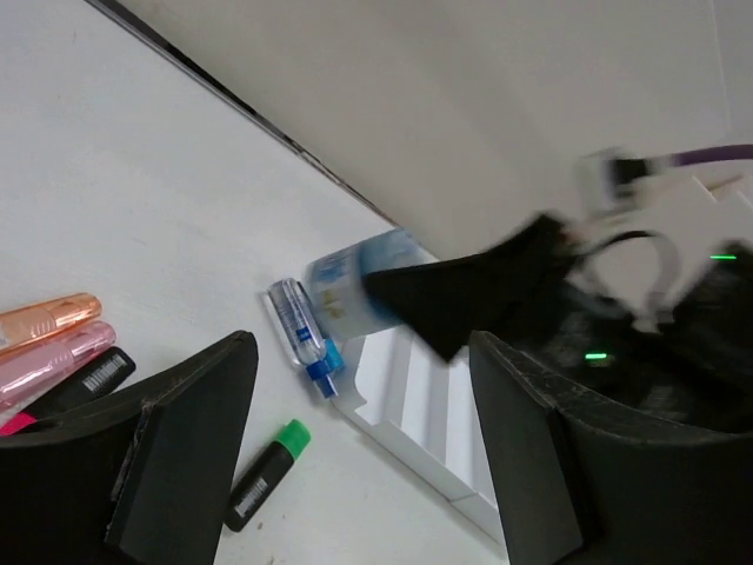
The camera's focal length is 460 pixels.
Query: How far is it, along the gripper's heading, from the fingertips to the pink highlighter @ (x=30, y=373) in cm?
Result: In the gripper's forward direction, the gap from the tips to the pink highlighter @ (x=30, y=373) measures 5.2 cm.
Query: In the photo, does the pink highlighter @ (x=30, y=373) appear to the left of the hand? Answer yes or no.
Result: yes
Query: How far is the fingertip position from the marker @ (x=286, y=447) in cm?
Result: From the fingertips, the distance to the marker @ (x=286, y=447) comes to 27.6 cm.
Query: Along the approach direction, how far is the orange highlighter @ (x=30, y=324) past the fingertips in cm?
Result: Projected onto the approach axis, the distance from the fingertips to the orange highlighter @ (x=30, y=324) comes to 8.2 cm.
